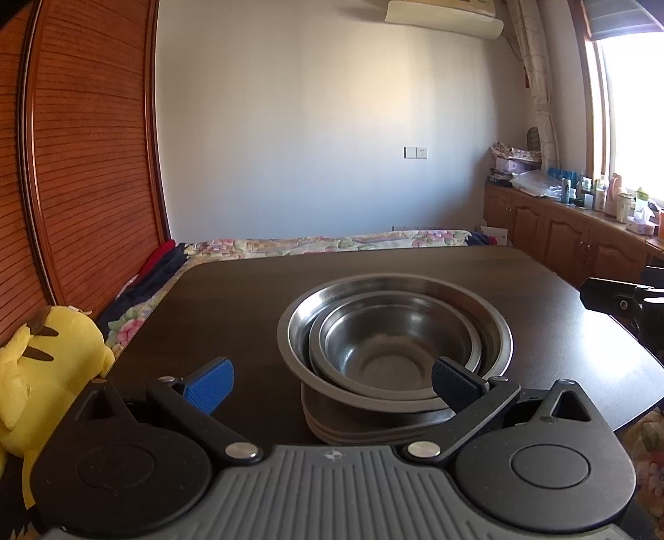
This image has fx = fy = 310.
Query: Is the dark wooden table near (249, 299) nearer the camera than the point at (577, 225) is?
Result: yes
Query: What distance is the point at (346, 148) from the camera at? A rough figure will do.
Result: About 199 centimetres from the camera.
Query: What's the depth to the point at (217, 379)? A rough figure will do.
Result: Around 13 centimetres.
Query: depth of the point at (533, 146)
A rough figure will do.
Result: 185 centimetres, roughly.
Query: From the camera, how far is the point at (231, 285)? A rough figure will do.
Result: About 47 centimetres from the camera.
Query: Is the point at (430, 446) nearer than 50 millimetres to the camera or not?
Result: no
